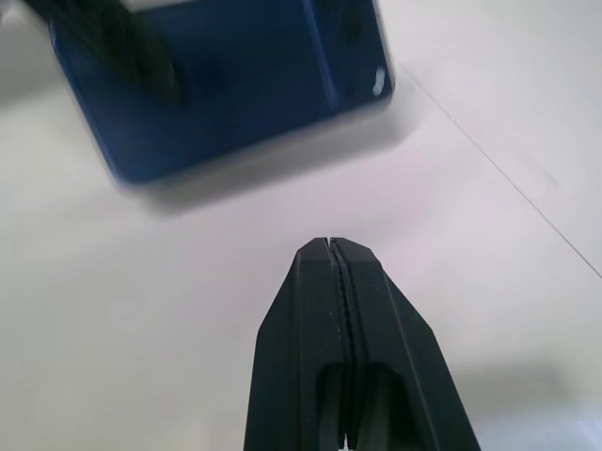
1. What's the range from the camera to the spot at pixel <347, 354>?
6.0cm
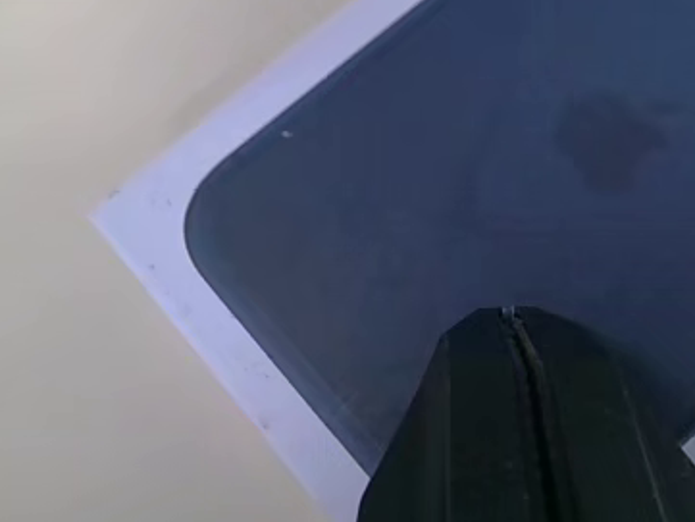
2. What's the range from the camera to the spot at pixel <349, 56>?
11.5cm
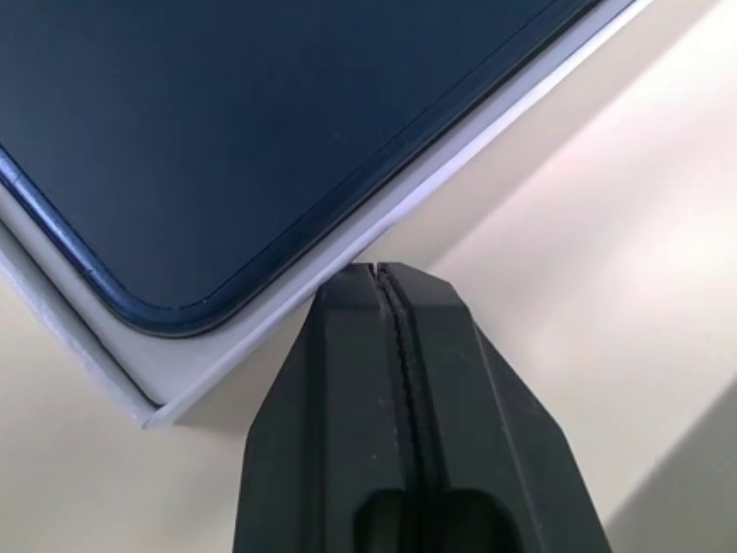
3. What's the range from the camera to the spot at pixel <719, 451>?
12.3cm
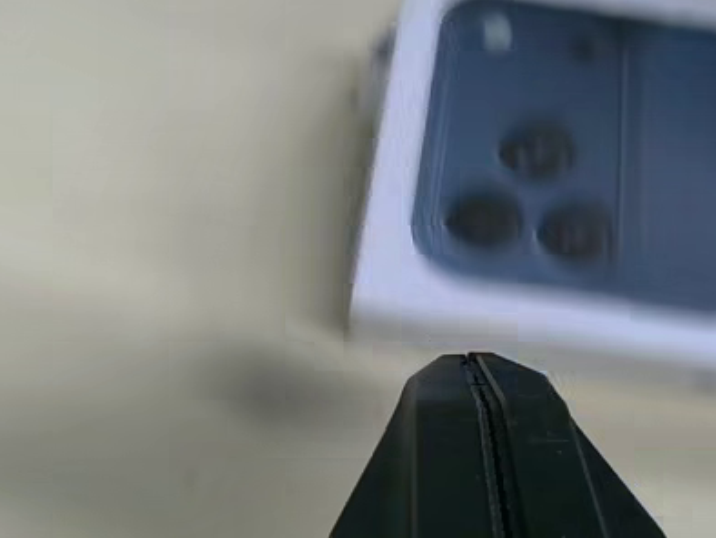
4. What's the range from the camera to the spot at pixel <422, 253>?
14.3cm
